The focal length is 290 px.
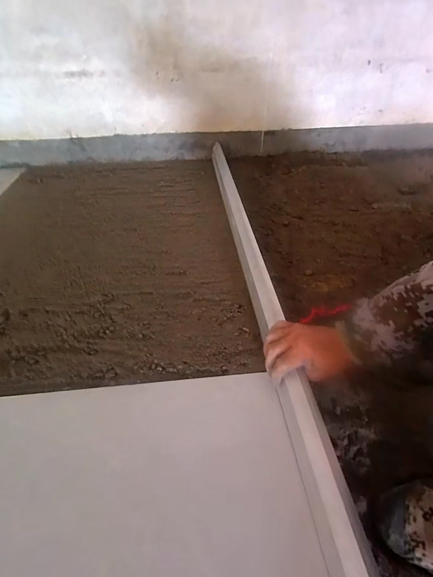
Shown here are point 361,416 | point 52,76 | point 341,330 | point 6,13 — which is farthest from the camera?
point 52,76

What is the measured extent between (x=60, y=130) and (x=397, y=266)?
1.403 meters

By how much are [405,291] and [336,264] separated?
349 millimetres

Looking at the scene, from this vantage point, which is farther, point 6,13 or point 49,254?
point 6,13

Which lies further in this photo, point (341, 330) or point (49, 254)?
point (49, 254)

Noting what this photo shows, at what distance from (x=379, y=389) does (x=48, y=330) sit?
67.1 cm

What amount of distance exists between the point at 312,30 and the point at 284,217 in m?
0.803

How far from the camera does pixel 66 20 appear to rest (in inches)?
39.58

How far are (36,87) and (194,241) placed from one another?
99.1 centimetres

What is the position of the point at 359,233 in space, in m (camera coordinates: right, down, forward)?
(0.416, -0.162, 0.858)

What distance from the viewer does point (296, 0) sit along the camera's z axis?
1.070m

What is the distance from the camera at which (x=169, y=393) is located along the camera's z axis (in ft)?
1.628

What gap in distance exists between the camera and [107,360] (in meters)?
0.549

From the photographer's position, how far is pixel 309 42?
1137 millimetres

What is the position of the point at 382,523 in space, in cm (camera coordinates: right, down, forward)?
(23.1, 32.8, 42.0)

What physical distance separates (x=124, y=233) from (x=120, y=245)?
67mm

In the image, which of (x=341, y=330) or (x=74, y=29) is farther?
(x=74, y=29)

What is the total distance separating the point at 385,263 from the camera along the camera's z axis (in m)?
0.762

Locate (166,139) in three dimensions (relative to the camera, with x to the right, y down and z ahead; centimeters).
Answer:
(-22.5, -66.4, 128.1)

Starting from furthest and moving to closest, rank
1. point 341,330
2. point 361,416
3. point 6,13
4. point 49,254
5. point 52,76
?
point 52,76 > point 6,13 > point 49,254 > point 361,416 > point 341,330

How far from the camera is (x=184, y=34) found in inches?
42.20

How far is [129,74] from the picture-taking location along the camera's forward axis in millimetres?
1112

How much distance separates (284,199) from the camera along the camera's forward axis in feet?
3.400
